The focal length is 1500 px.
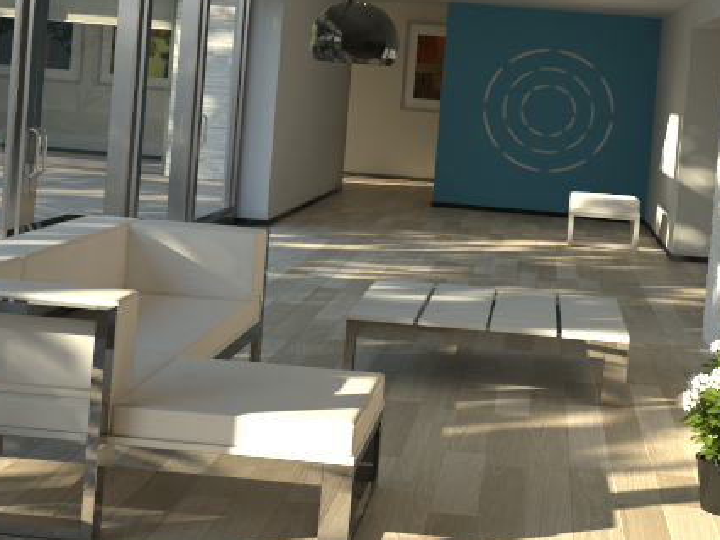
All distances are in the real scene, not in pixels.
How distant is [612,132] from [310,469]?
12017 mm

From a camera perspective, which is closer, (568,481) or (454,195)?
(568,481)

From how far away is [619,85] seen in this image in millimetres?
15689

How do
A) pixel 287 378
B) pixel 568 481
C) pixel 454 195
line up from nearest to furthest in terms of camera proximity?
1. pixel 287 378
2. pixel 568 481
3. pixel 454 195

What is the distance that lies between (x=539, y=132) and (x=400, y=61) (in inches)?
171

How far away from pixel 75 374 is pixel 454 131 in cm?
1194

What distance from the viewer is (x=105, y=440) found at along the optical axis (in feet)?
14.1

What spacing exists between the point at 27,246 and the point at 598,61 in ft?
36.7

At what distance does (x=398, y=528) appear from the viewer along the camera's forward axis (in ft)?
14.9

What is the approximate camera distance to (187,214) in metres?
10.8

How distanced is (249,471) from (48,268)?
4.65ft

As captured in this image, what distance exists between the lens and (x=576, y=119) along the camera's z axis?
1578 centimetres

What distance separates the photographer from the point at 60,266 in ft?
17.9

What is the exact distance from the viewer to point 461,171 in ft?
52.5

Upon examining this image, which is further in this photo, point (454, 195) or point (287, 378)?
point (454, 195)

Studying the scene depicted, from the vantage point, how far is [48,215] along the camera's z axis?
7542mm

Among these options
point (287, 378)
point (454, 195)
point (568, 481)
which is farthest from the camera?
point (454, 195)

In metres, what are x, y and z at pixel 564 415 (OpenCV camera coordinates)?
(0.85, 0.60, 6.23)

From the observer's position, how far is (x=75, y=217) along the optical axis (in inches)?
254

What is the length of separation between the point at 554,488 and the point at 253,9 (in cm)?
821

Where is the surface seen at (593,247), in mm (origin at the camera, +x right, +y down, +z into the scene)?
(2038, -189, 13012)

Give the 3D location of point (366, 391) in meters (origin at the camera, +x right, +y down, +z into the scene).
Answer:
(0.02, 0.37, 4.65)
